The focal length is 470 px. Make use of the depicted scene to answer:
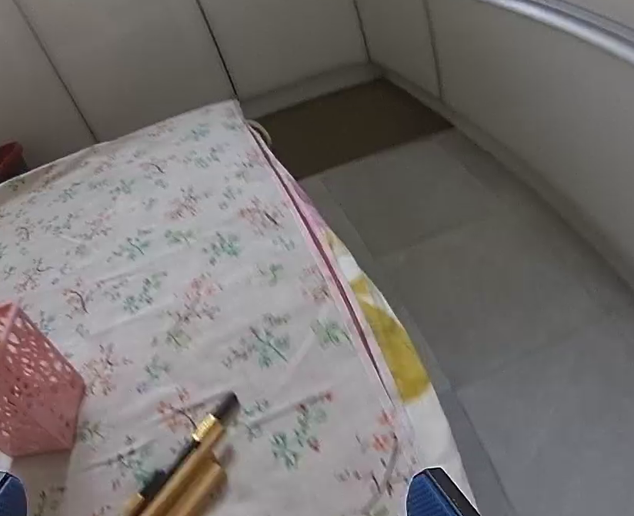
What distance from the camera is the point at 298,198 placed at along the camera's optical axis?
0.458 metres

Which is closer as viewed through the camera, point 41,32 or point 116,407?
point 116,407

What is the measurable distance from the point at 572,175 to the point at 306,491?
2.186ft

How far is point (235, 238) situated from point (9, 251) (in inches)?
13.07

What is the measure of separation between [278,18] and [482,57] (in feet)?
1.908

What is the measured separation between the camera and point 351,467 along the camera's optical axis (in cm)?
24.6

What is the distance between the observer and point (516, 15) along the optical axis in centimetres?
62.7

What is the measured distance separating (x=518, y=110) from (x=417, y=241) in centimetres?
30.5

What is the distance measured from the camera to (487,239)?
0.801 metres

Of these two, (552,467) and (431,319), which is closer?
(552,467)

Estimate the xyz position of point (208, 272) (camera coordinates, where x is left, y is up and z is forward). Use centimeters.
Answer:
(9.3, -1.2, 40.2)

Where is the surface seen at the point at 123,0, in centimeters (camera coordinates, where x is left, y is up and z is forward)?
(42.1, 64.7, 96.1)

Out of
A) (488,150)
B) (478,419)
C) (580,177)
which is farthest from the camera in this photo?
(488,150)

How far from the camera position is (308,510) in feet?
0.763

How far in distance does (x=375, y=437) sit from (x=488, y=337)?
457 mm

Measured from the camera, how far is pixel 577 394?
56.2 cm

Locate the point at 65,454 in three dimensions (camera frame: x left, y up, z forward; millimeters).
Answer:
(180, -140, 286)

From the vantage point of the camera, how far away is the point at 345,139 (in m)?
1.133

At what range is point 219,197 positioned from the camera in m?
0.482

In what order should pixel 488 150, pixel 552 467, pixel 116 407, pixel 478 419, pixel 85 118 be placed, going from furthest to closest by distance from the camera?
pixel 85 118 → pixel 488 150 → pixel 478 419 → pixel 552 467 → pixel 116 407

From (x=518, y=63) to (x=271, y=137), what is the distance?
70.1 centimetres

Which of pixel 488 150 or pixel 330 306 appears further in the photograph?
pixel 488 150

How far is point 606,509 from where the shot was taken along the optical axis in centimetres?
44.1
